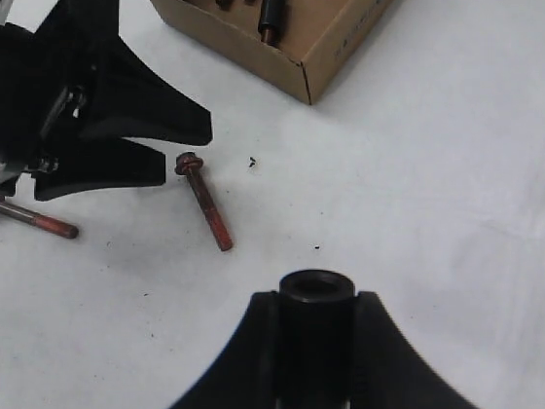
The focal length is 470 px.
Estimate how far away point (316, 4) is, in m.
0.381
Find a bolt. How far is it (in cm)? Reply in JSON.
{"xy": [204, 201], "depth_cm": 33.3}
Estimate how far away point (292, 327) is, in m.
0.105
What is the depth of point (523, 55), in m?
0.353
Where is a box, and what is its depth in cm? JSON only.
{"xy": [333, 43], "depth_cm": 32.4}
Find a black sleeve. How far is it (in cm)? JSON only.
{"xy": [317, 351], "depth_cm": 10.5}
